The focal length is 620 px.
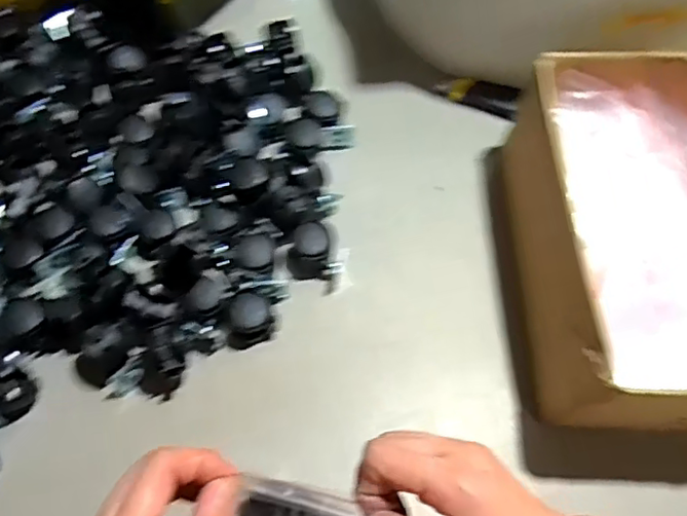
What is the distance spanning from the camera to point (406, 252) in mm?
649

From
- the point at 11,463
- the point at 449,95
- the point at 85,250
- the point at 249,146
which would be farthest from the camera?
the point at 449,95

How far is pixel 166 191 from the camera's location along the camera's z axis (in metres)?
0.629

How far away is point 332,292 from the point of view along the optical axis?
60.5 centimetres

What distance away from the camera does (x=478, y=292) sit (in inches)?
24.60

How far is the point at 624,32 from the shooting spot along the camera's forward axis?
65.6cm

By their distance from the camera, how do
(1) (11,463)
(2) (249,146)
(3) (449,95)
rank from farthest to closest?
(3) (449,95), (2) (249,146), (1) (11,463)

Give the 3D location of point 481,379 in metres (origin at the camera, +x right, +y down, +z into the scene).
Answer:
(0.122, 0.110, 0.574)

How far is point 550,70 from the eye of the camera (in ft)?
1.925

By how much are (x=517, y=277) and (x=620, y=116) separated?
0.570 ft

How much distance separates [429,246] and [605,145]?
181mm

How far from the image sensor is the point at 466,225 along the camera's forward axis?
663 millimetres

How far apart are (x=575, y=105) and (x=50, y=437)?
0.561 m

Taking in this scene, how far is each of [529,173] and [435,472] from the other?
0.381m

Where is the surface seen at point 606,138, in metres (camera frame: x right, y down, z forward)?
(0.232, -0.106, 0.591)

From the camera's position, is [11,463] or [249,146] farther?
[249,146]

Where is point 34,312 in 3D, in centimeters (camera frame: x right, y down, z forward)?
(-29.1, 5.2, 55.7)

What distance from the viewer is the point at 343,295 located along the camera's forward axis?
60.5 cm

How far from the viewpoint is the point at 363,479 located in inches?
13.44

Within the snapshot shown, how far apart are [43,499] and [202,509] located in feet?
0.872

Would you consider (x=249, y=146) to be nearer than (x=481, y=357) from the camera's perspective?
No

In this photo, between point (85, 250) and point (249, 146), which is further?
point (249, 146)

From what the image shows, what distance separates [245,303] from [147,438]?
150 millimetres
